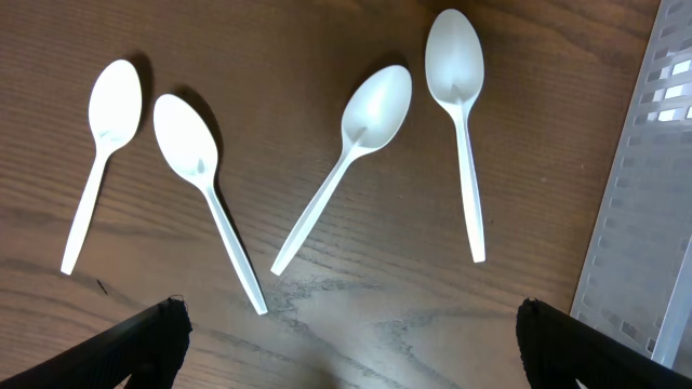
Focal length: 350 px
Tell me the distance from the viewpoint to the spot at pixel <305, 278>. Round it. 26 centimetres
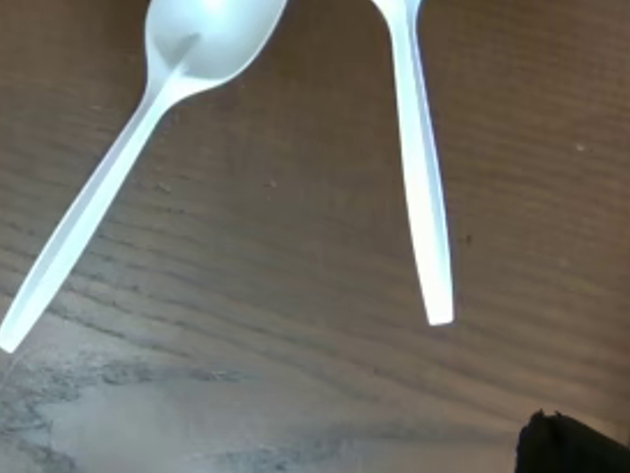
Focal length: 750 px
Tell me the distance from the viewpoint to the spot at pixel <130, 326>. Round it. 25 centimetres
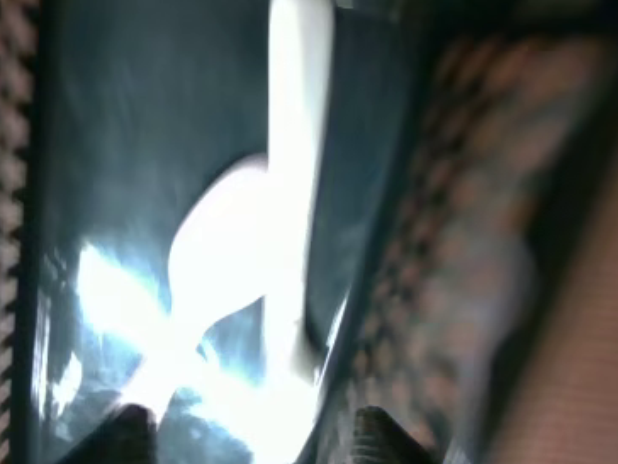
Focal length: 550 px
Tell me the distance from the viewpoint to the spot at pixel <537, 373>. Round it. 19 centimetres
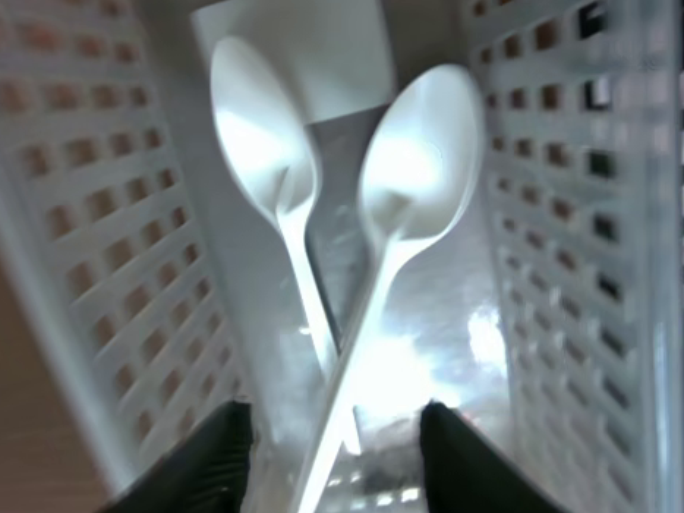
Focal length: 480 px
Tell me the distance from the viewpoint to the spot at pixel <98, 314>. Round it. 11 centimetres
